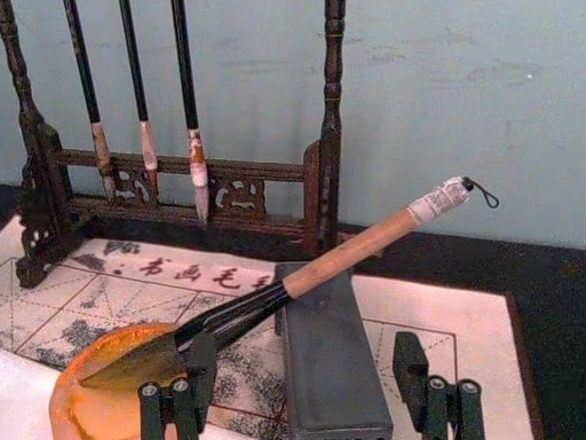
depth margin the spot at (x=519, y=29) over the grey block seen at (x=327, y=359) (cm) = 12.1
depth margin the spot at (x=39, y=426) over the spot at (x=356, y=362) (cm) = 3.8
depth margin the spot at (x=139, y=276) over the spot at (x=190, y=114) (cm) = 8.1
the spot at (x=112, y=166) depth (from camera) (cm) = 36.3
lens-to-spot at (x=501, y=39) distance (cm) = 35.8
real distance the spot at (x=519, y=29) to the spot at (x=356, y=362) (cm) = 29.3
